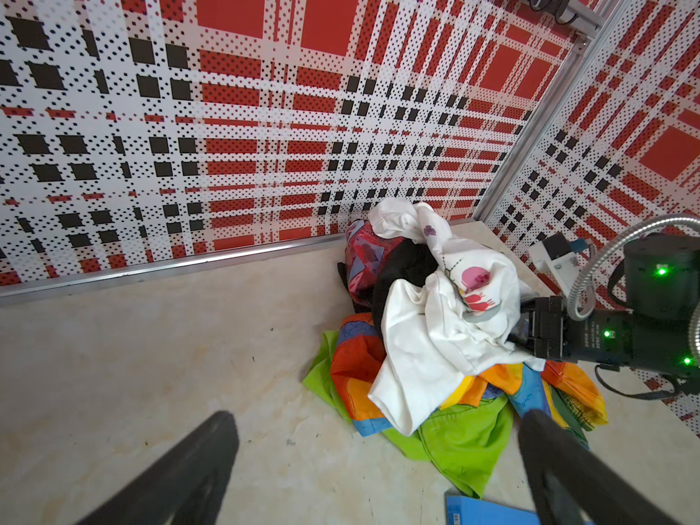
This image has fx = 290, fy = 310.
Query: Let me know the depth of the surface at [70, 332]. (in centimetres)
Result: Seen from the camera, the surface at [70, 332] lies at a depth of 38.9 cm.
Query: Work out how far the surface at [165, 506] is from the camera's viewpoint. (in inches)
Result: Along the camera's viewing axis, the surface at [165, 506] is 2.9 in out.
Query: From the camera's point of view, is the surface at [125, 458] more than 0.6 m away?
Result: No
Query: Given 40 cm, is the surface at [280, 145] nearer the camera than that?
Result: No
